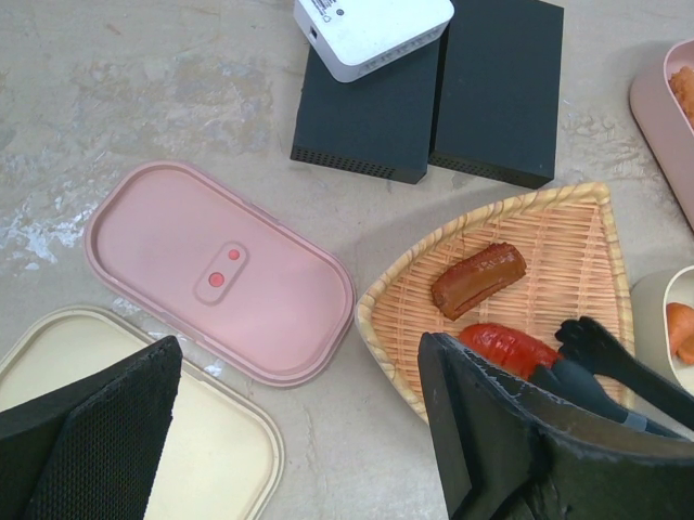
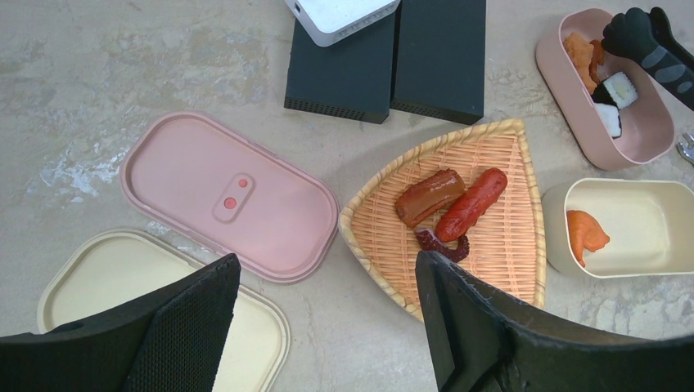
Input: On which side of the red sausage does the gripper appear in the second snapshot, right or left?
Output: left
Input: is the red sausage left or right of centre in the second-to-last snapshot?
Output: right
